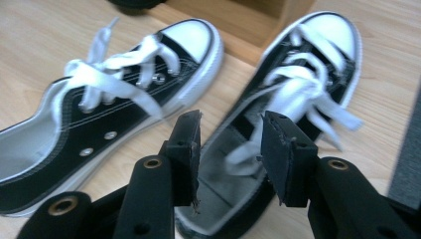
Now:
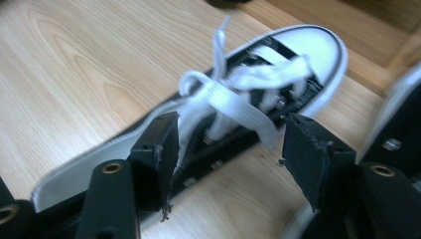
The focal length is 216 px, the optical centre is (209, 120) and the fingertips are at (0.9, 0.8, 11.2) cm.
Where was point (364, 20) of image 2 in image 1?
[247, 13]
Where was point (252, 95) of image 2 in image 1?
[124, 73]
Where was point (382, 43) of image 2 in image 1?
[260, 29]
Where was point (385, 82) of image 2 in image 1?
[259, 57]
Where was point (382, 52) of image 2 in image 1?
[260, 35]
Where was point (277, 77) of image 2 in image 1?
[141, 56]
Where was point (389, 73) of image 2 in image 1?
[261, 50]
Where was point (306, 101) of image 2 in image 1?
[185, 76]
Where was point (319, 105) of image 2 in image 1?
[199, 78]
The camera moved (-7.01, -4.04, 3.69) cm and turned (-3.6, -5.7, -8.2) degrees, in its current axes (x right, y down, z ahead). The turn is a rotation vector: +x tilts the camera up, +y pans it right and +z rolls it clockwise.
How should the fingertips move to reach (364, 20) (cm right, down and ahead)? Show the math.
Same point in image 1: (247, 13)
Lens distortion: small
Without the rotation = (247, 13) rotated by (3.6, 5.7, 8.2) degrees = (288, 1)
Shift in x = 288 - 364 = -76 px
Pixels from centre = 288 - 209 = 79 px
Depth = (focal length * move right - pixels from centre * move ahead) / shift = (216 * (-7.01) - 79 * 3.69) / (-76) = (-1514.16 - 291.51) / (-76) = -1805.67 / (-76) = 23.8 cm
Right of the camera ≈ 17.3 cm
Down from the camera ≈ -11.0 cm
From the fingertips = (right, down, depth) - fingertips = (17.3, -11.0, 23.8) - (0.9, 0.8, 11.2) = (16.4, -11.8, 12.6) cm
If I closed now, would that point be between the fingertips? no
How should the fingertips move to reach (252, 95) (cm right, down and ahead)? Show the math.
Same point in image 1: (124, 73)
Lens distortion: small
Without the rotation = (124, 73) rotated by (3.6, 5.7, 8.2) degrees = (155, 50)
Shift in x = 155 - 252 = -97 px
Pixels from centre = 155 - 209 = -54 px
Depth = (focal length * move right - pixels from centre * move ahead) / shift = (216 * (-7.01) - (-54) * 3.69) / (-97) = (-1514.16 - (-199.26)) / (-97) = -1314.9 / (-97) = 13.6 cm
Right of the camera = (x - centre x) * depth / focal length = (252 - 209) * 13.6 / 216 = 2.7 cm
Down from the camera = (y - centre y) * depth / focal length = (95 - 120) * 13.6 / 216 = -1.6 cm
From the fingertips = (right, down, depth) - fingertips = (2.7, -1.6, 13.6) - (0.9, 0.8, 11.2) = (1.8, -2.4, 2.4) cm
If I closed now, would that point be between the fingertips? no
